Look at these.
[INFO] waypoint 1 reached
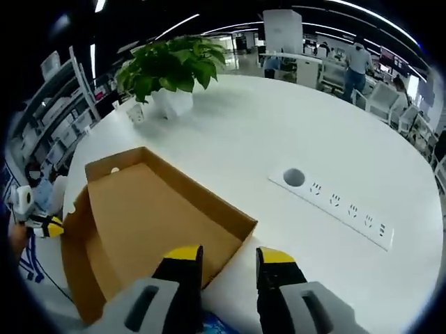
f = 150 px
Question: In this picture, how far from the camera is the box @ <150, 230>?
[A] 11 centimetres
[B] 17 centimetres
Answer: [B]

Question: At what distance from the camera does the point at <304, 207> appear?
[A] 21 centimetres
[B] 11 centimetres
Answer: [A]

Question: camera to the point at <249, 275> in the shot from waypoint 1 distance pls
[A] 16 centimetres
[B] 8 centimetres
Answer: [A]

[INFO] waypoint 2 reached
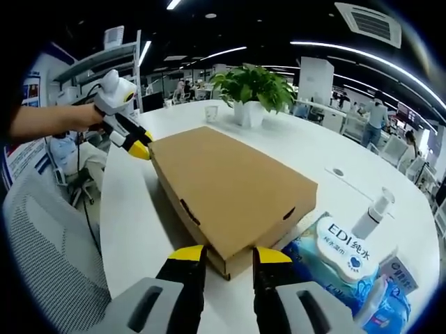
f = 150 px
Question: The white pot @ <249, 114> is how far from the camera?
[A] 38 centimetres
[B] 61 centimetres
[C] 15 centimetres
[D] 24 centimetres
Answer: [B]

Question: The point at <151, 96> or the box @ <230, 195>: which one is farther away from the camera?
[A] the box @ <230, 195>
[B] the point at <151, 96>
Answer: [B]

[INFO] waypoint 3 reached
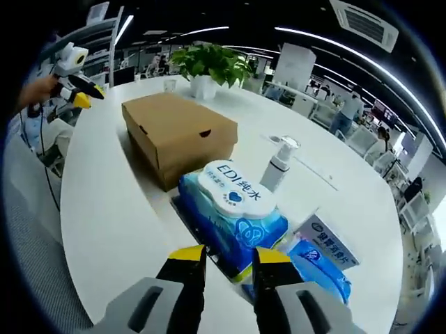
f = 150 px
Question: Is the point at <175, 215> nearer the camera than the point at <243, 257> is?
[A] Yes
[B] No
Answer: [B]

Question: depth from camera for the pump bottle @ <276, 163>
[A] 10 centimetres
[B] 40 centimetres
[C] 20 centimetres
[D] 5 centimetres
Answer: [C]

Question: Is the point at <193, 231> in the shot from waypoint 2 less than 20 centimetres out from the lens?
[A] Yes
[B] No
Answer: [A]

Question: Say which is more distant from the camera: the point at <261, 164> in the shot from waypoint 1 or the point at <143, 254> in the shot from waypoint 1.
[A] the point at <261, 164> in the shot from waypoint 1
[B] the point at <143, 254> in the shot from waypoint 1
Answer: [A]

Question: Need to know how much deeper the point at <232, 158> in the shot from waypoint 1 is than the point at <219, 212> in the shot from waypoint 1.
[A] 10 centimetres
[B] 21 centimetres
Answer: [A]

